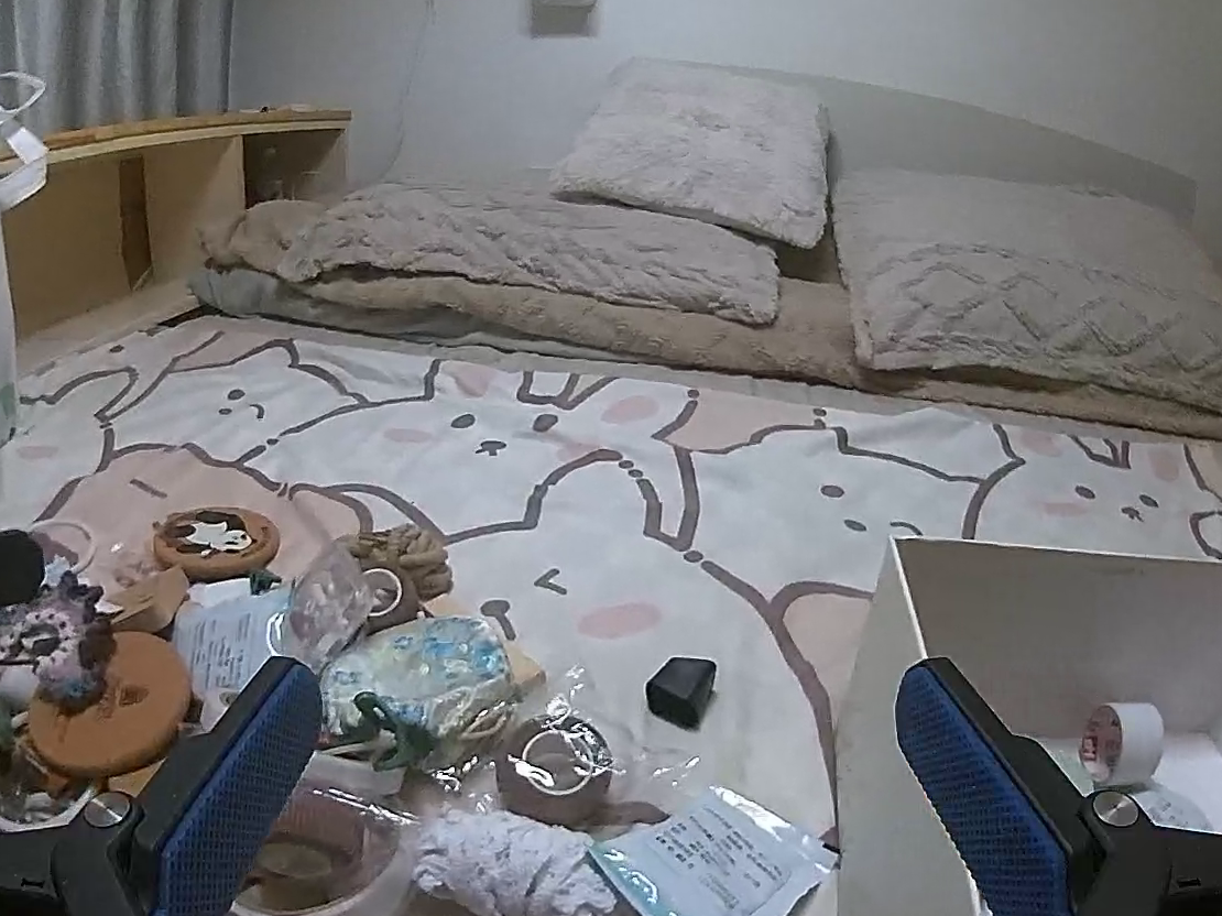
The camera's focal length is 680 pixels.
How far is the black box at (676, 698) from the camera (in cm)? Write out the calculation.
Physical size ≈ 3.5 cm
Opposite edges: (666, 722), (694, 657)
Size in pixels = √((694 − 666)² + (722 − 657)²) = 71 px
Depth = focal length × physical size ÷ size in pixels = 680 × 3.5 ÷ 71 = 33.5 cm
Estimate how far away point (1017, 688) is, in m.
0.280
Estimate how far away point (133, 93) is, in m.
0.867
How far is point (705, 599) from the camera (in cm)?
40.1
